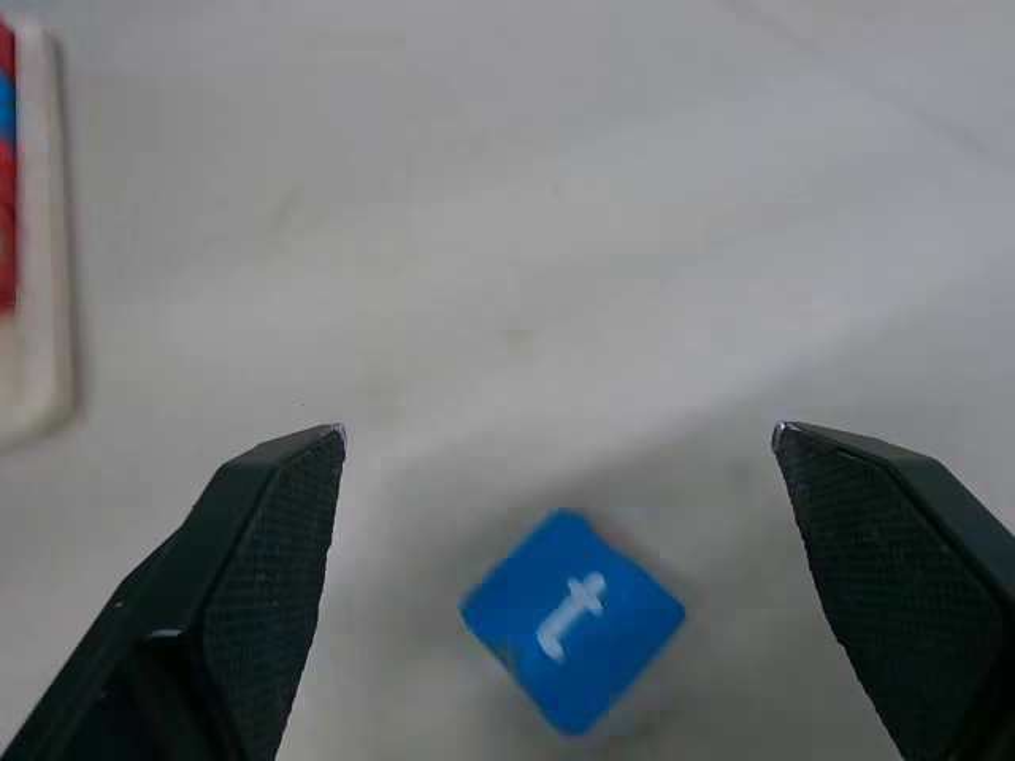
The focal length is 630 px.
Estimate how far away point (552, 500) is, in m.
0.126
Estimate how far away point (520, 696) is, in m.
0.107
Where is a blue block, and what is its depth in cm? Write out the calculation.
Location: (568, 614)
Edges: (509, 556), (633, 681)
Size in pixels = sqrt((633 - 509)^2 + (681 - 556)^2) = 176 px
True size ≈ 2.9 cm
Depth = focal length * true size / size in pixels = 630 * 2.9 / 176 = 10.4 cm
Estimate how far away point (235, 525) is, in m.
0.065
